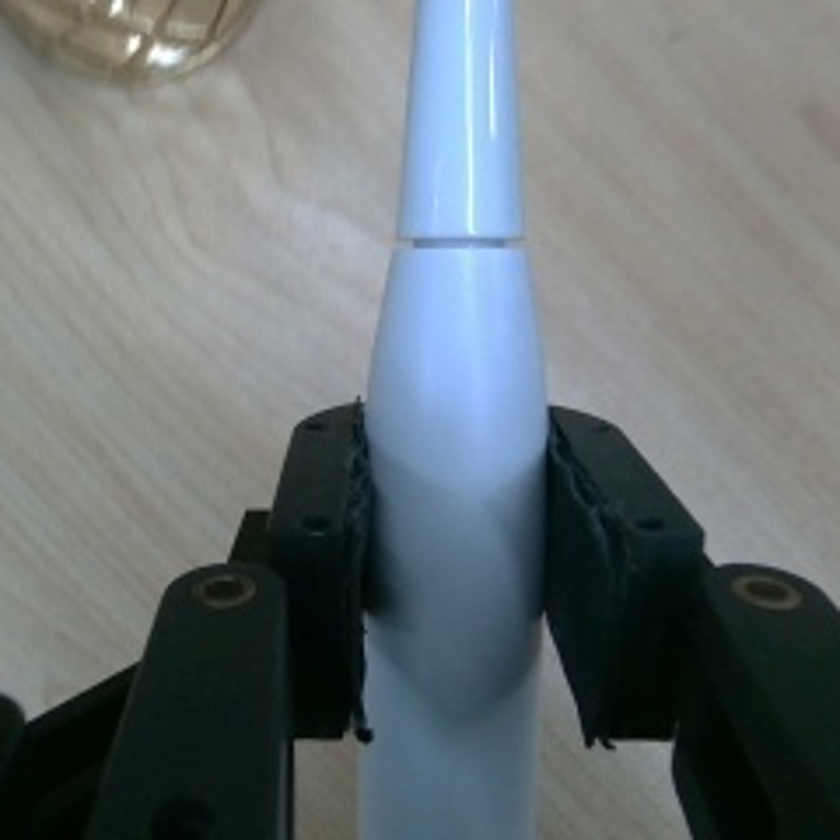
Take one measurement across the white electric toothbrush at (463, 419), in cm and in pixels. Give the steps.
Actual span ≈ 2.1 cm
Edges: (368, 418), (543, 421)
Span in pixels = sqrt((543 - 368)^2 + (421 - 418)^2) = 175 px
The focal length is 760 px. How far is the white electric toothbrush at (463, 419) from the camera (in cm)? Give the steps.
Distance = focal length * actual span / span in pixels = 760 * 2.1 / 175 = 9.1 cm
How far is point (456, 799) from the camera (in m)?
0.094
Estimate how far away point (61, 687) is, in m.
0.171
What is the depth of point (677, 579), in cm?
7.3
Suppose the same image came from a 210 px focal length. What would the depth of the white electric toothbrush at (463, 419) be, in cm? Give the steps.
Distance = focal length * actual span / span in pixels = 210 * 2.1 / 175 = 2.5 cm
